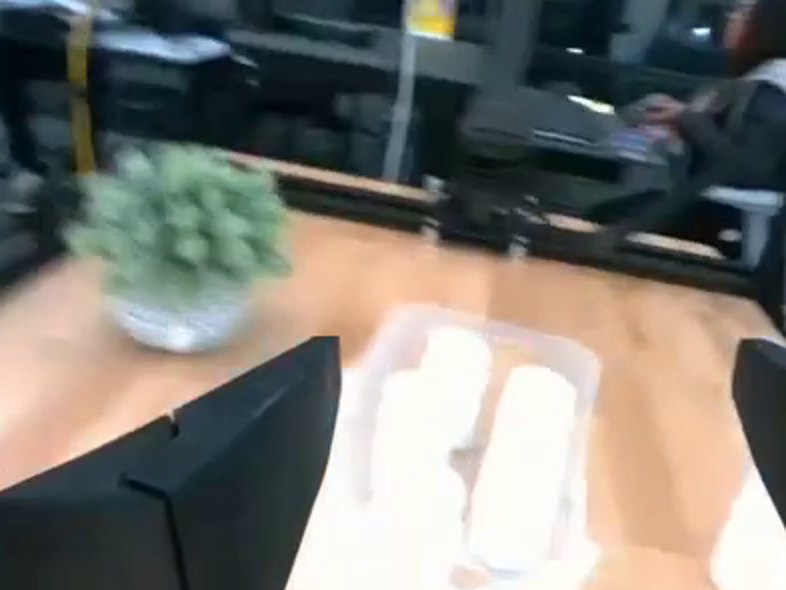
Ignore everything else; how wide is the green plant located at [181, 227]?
about 5.6 inches
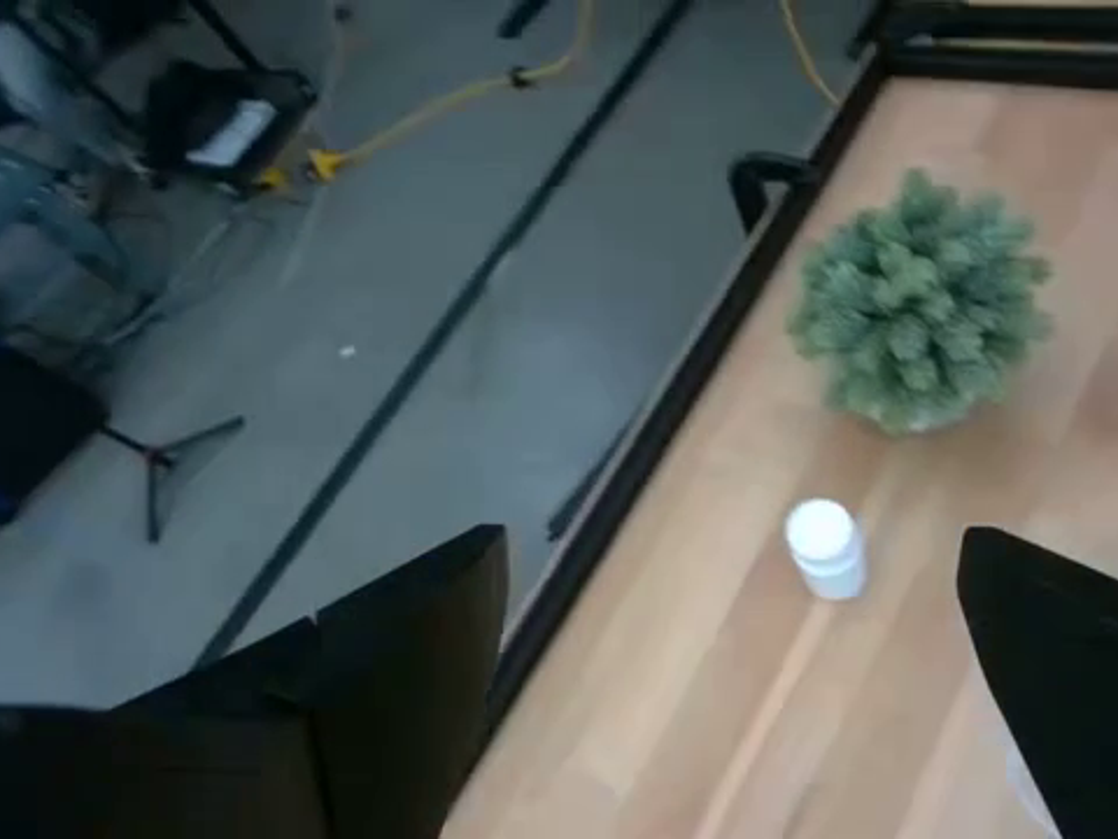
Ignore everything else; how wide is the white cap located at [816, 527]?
about 1.4 inches
